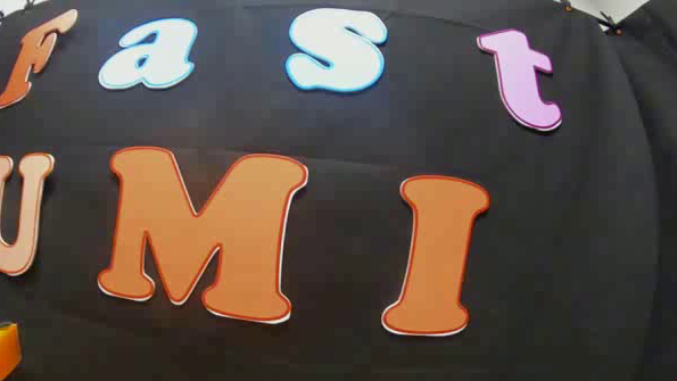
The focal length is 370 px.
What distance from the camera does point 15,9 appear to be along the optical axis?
27.90 inches

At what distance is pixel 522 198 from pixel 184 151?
60.8 cm

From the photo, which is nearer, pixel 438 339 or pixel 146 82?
pixel 438 339

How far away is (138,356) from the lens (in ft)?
1.681

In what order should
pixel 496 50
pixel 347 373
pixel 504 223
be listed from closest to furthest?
pixel 347 373 → pixel 504 223 → pixel 496 50

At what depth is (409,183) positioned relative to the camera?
0.596 meters

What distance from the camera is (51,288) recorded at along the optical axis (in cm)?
51.2

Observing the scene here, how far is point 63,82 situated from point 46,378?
0.759 m

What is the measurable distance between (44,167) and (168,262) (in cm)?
36.2

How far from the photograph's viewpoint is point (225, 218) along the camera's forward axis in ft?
1.810

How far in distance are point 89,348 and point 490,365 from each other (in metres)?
0.757

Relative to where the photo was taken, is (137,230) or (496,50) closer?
(137,230)

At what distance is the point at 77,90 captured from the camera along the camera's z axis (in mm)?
613

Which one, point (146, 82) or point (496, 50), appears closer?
point (146, 82)

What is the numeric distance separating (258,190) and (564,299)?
62.0 centimetres

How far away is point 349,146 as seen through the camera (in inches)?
23.75

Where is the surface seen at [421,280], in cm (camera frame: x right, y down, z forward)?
(13.9, 15.9, 56.5)

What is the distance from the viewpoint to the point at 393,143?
611 millimetres

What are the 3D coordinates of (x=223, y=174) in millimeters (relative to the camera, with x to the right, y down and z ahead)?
(-185, -32, 572)

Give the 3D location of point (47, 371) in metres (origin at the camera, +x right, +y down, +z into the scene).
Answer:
(-0.592, 0.415, 0.484)

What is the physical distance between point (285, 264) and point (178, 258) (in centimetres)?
17.5

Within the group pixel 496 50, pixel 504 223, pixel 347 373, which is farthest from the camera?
pixel 496 50

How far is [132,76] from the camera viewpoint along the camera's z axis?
62.6 cm
